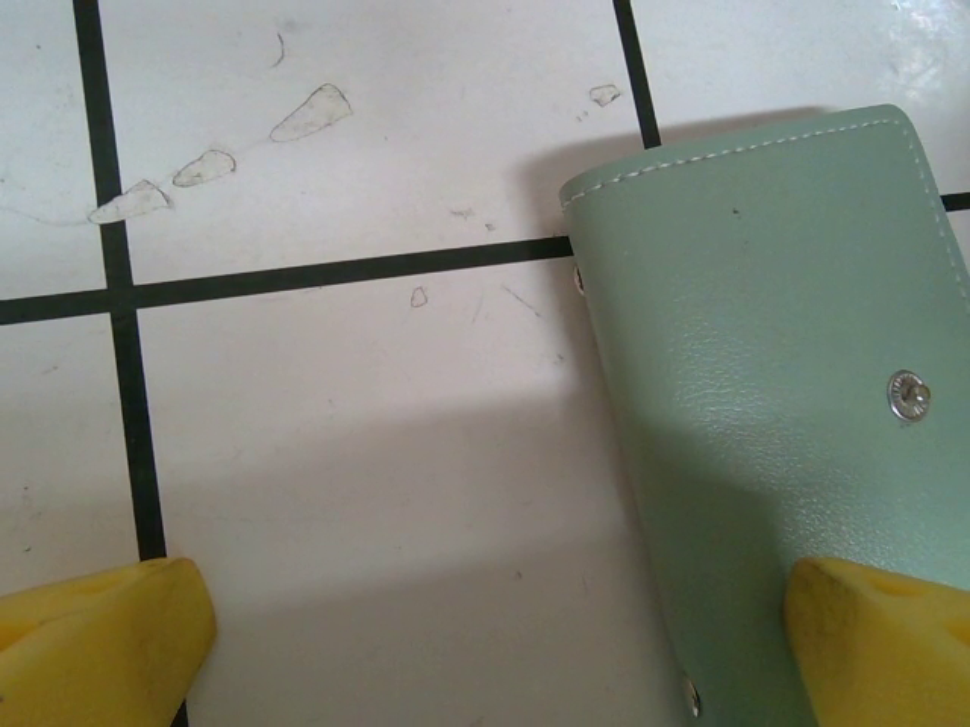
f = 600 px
Per the end effector's camera, does it need to go up or down to point at the wallet? Tell me briefly.
Should be up.
Relative to my fingertips, how far to the side is the wallet? Tell me briefly.
0.047 m right, roughly.
What advance is still needed to bring the fingertips level with the wallet? Tell me briefly.
0.026 m ahead.
